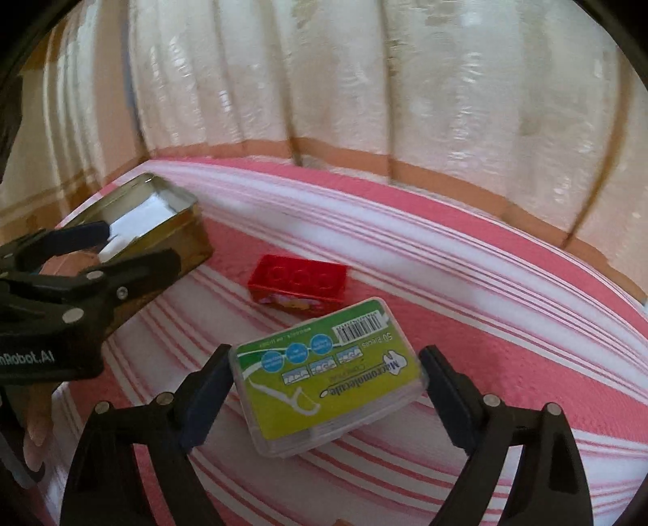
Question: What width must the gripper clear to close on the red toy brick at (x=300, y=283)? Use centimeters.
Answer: Close to 3.6 centimeters.

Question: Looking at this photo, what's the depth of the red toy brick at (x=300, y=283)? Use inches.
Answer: The depth is 6.1 inches.

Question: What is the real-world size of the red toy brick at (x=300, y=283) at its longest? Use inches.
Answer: around 2.5 inches

